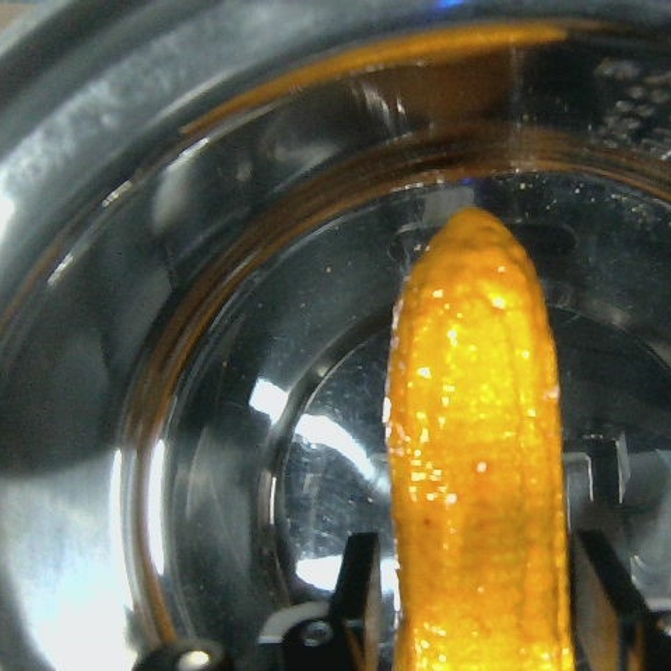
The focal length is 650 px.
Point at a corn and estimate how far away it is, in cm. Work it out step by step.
Position in the image: (471, 415)
Endpoints: (387, 444), (560, 437)
Size in the image = sqrt((560 - 387)^2 + (444 - 437)^2) = 173 px
True size: about 3.5 cm
Distance from the camera = focal length * true size / size in the image = 650 * 3.5 / 173 = 13.2 cm
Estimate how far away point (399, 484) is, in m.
0.130
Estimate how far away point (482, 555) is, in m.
0.128
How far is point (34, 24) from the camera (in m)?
0.088
